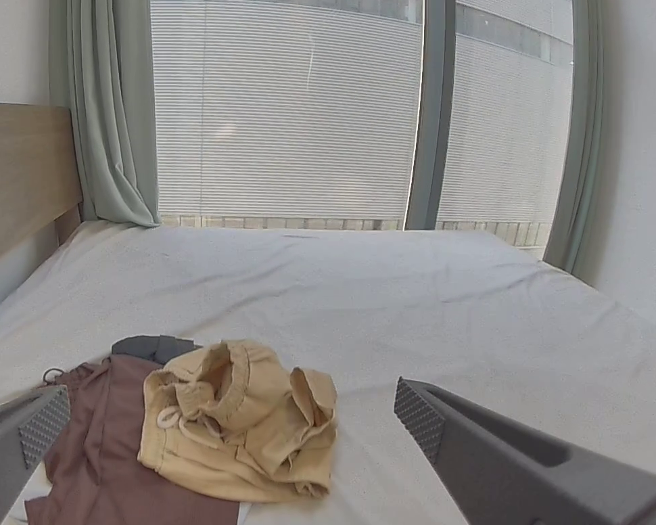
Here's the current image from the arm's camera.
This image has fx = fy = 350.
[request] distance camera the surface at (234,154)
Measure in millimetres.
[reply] I'd estimate 1472 millimetres.
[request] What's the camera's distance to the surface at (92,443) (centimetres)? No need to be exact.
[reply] Depth: 35 centimetres.
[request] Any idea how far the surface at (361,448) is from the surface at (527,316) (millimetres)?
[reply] ~719 millimetres
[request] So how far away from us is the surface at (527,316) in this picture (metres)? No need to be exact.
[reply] It's 1.01 metres away.
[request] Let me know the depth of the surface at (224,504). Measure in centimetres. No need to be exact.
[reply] Roughly 38 centimetres from the viewpoint.
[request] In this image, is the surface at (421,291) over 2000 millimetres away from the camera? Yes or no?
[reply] No.
